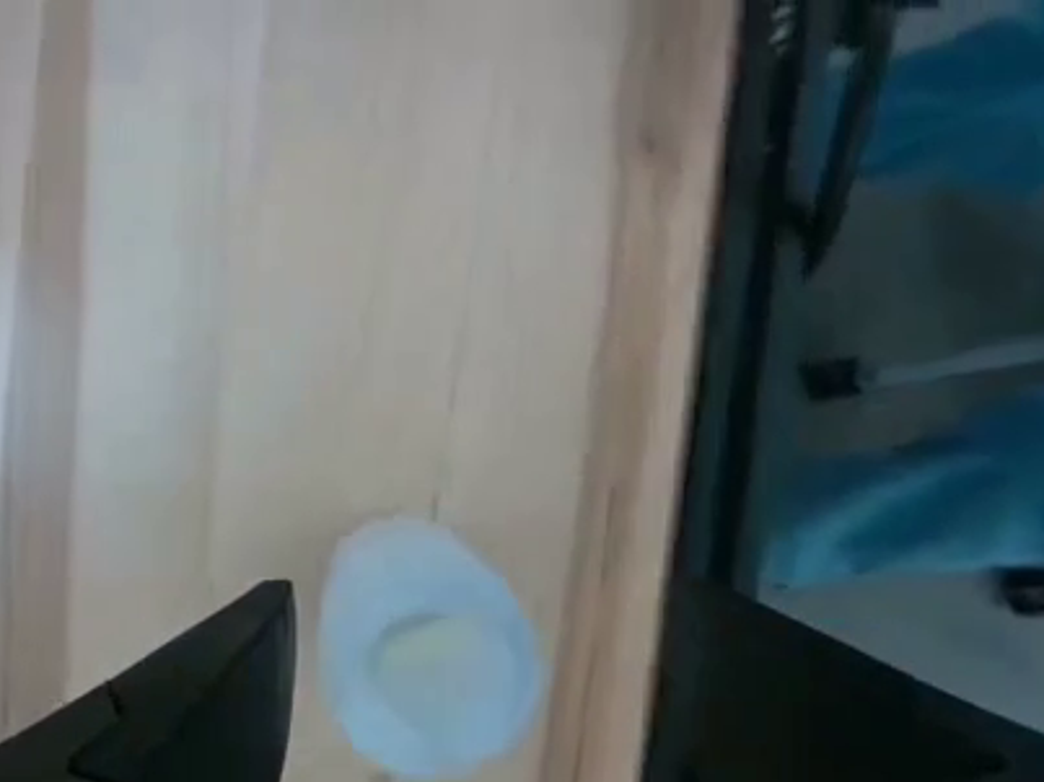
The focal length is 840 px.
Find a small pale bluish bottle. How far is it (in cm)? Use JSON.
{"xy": [431, 661], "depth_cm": 12.1}
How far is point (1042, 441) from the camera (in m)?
0.577
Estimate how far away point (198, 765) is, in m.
0.070
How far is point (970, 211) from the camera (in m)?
0.960
